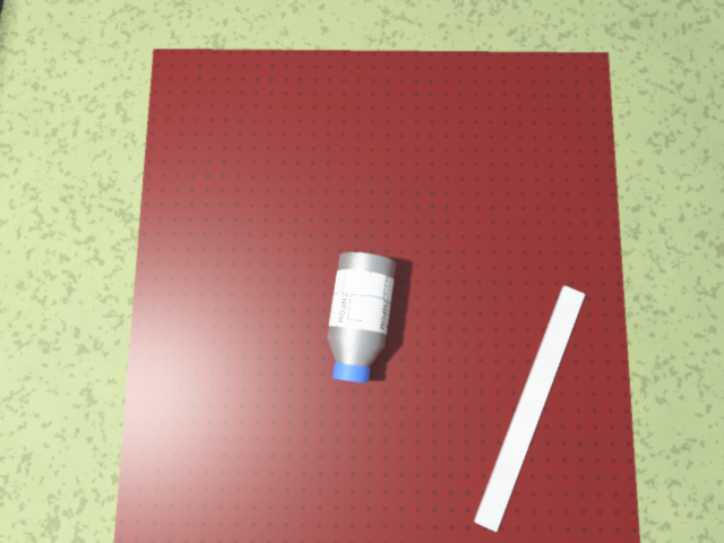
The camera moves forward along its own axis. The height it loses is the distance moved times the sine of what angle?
About 80 degrees.

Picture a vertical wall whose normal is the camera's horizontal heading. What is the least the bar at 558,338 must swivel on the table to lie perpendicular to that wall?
About 25 degrees.

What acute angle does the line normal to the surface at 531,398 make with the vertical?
About 0 degrees.

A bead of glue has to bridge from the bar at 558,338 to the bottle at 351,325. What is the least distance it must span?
About 12.9 cm.

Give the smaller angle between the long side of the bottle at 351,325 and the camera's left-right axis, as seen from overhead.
About 82 degrees.

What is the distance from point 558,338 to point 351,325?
About 18.8 cm.

